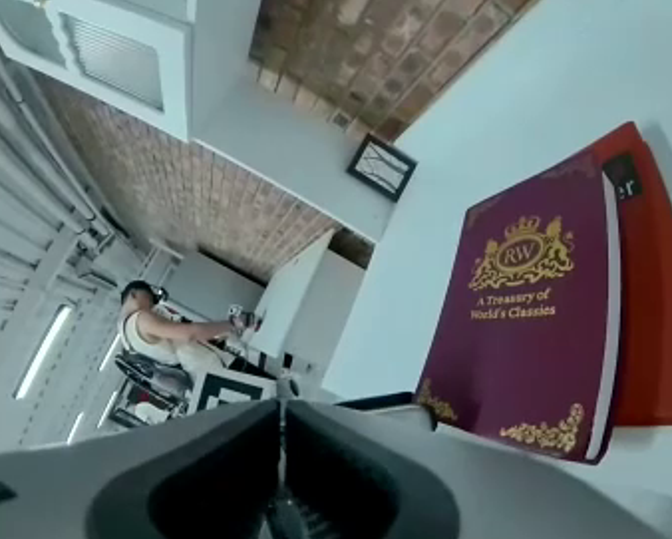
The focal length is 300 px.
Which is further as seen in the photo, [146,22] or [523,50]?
[523,50]

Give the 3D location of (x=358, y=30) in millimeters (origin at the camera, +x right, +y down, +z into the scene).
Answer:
(64, -521, 560)

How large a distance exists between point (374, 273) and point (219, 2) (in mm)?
600

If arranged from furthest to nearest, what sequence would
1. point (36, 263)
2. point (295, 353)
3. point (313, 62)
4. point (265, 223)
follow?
point (36, 263)
point (265, 223)
point (295, 353)
point (313, 62)

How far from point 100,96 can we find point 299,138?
1.648ft

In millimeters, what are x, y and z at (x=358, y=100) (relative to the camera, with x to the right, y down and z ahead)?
(69, -445, 736)

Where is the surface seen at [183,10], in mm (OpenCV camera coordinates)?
(-209, -380, 319)

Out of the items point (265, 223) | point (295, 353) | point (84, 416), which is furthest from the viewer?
point (84, 416)

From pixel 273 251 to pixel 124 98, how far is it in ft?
4.67

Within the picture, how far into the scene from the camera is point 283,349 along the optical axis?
104.2 centimetres

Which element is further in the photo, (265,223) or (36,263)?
(36,263)

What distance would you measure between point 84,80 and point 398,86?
0.75 metres

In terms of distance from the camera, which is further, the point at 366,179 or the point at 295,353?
the point at 295,353

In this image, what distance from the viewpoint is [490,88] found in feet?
1.55

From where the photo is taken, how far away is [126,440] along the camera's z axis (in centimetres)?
6.3

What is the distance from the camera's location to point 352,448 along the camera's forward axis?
0.08 m

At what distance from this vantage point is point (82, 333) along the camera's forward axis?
3309mm

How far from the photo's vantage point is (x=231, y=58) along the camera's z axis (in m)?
0.55

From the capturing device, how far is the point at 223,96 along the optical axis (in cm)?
63.8

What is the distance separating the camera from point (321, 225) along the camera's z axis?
4.445 ft

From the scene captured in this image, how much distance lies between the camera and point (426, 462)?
2.73 inches

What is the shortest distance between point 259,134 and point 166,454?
0.73 m

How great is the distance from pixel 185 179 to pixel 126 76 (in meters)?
1.05
